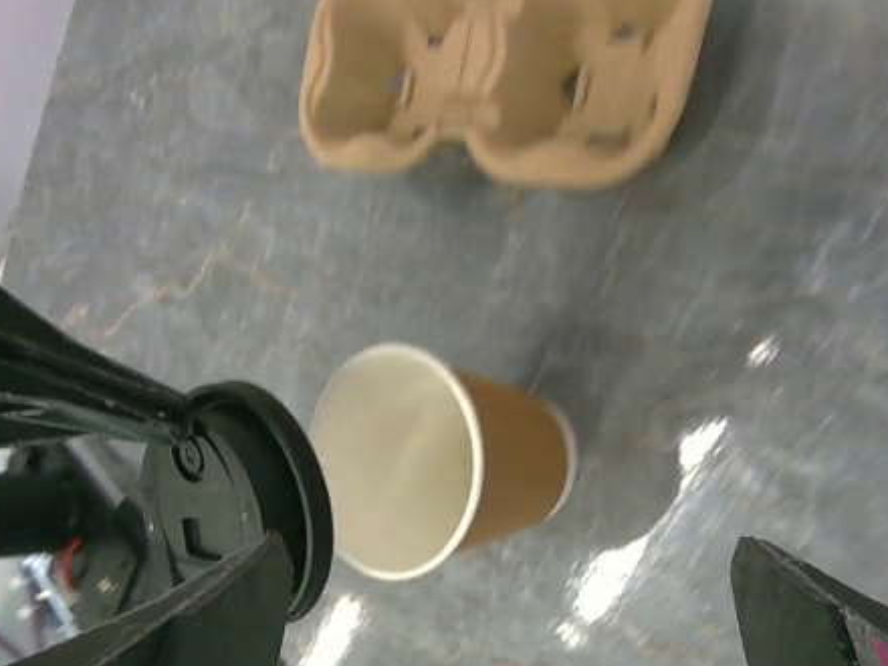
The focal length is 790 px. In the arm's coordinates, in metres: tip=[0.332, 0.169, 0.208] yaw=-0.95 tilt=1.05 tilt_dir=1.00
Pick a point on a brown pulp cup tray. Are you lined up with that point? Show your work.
Brown pulp cup tray: at (549, 65)
Spot straight below the gripper: (772, 530)
Offset right in the image ≈ -0.085 m
Offset up in the image ≈ 0.205 m
Image right, in the arm's axes = (cos(yaw), sin(yaw)) = (cos(-0.95), sin(-0.95)) = (0.582, -0.813)
Image up, in the arm's axes = (-sin(yaw), cos(yaw)) = (0.813, 0.582)
Move = offset right · image right + offset up · image up = -0.085 · (0.582, -0.813) + 0.205 · (0.813, 0.582) = (0.117, 0.188) m
Goal = tip + move = (0.332, 0.169) + (0.117, 0.188) = (0.449, 0.357) m
Length of the move = √(0.117² + 0.188²) = 0.221 m
Lined up (within 0.02 m)? 0.221 ≥ 0.02, so no
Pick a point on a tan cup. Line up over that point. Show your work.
Tan cup: at (440, 459)
Spot straight below the gripper: (772, 530)
Offset right in the image ≈ -0.114 m
Offset up in the image ≈ 0.029 m
Image right, in the arm's axes = (cos(yaw), sin(yaw)) = (cos(-0.95), sin(-0.95)) = (0.582, -0.813)
Image up, in the arm's axes = (-sin(yaw), cos(yaw)) = (0.813, 0.582)
Move = offset right · image right + offset up · image up = -0.114 · (0.582, -0.813) + 0.029 · (0.813, 0.582) = (-0.043, 0.110) m
Goal = tip + move = (0.332, 0.169) + (-0.043, 0.110) = (0.289, 0.279) m
Length of the move = √((-0.043)² + 0.110²) = 0.118 m
Lined up already (within 0.02 m)? 0.118 ≥ 0.02, so no
